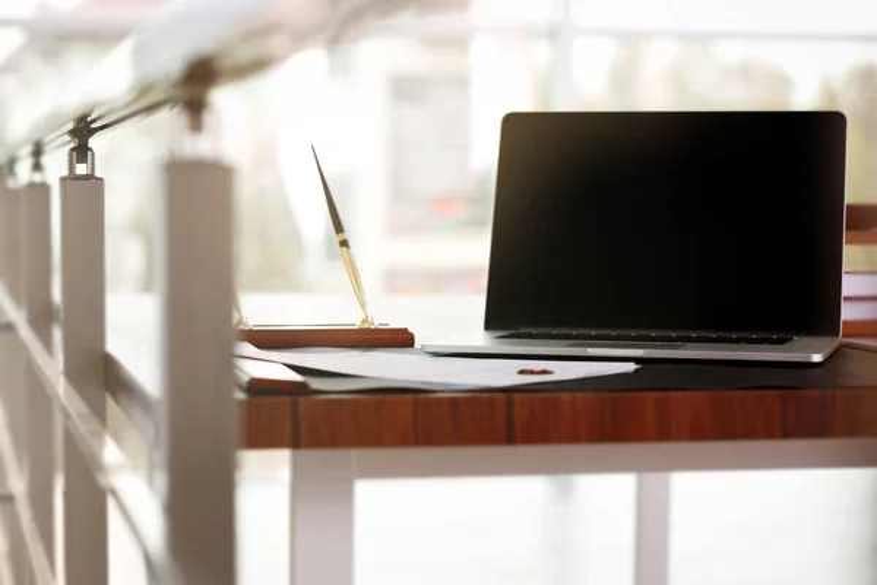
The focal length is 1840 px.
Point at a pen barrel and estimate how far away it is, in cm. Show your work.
Location: (354, 278)
Endpoints: (344, 246), (367, 316)
Size in the image = √((367 - 344)² + (316 - 246)²) = 74 px
True size ≈ 7.7 cm
Distance = focal length · true size / size in the image = 1840 · 7.7 / 74 = 191.5 cm
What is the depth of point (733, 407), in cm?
149.5
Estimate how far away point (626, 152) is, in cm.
191.4
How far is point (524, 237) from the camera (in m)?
1.902
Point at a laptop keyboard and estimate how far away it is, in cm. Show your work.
Location: (648, 337)
Endpoints: (499, 337), (791, 340)
Size in the image = √((791 - 499)² + (340 - 337)²) = 292 px
True size ≈ 28.3 cm
Distance = focal length · true size / size in the image = 1840 · 28.3 / 292 = 178.3 cm
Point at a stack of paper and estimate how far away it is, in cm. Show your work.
Location: (431, 369)
Endpoints: (236, 351), (633, 369)
Size in the image = √((633 - 236)² + (369 - 351)²) = 397 px
True size ≈ 34.5 cm
Distance = focal length · true size / size in the image = 1840 · 34.5 / 397 = 159.9 cm
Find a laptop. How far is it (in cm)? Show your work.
Location: (667, 237)
Endpoints: (491, 255), (842, 223)
Size in the image = √((842 - 491)² + (255 - 223)²) = 352 px
True size ≈ 35.7 cm
Distance = focal length · true size / size in the image = 1840 · 35.7 / 352 = 186.6 cm
